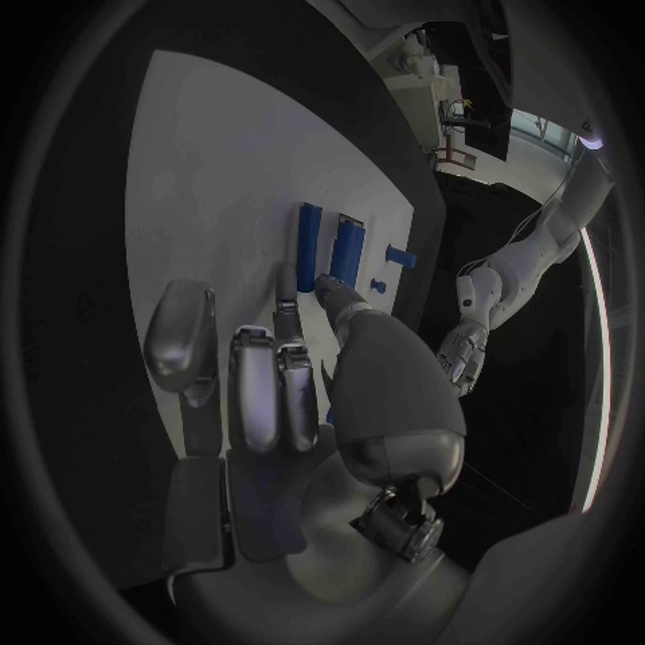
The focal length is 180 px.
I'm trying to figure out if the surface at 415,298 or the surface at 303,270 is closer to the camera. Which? The surface at 303,270 is nearer.
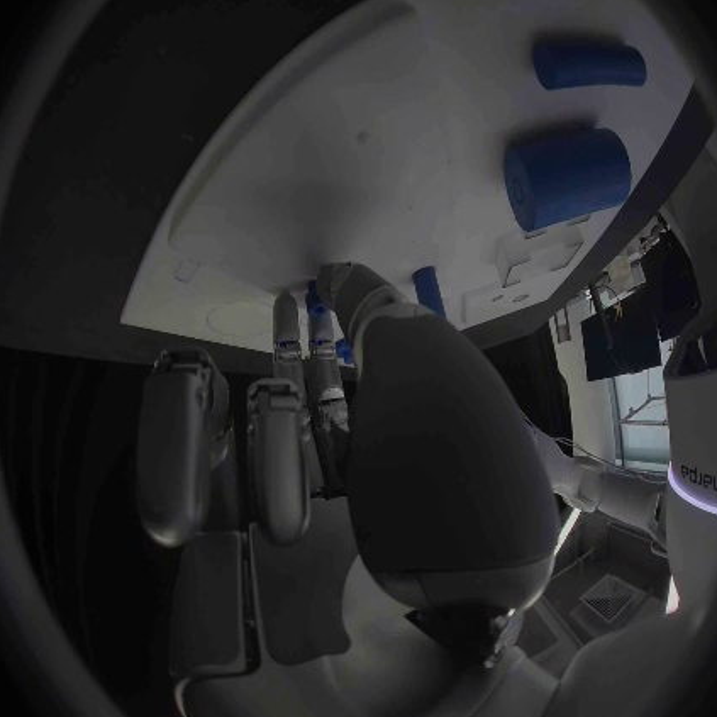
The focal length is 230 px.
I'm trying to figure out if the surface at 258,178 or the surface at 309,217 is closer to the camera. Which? The surface at 258,178 is nearer.
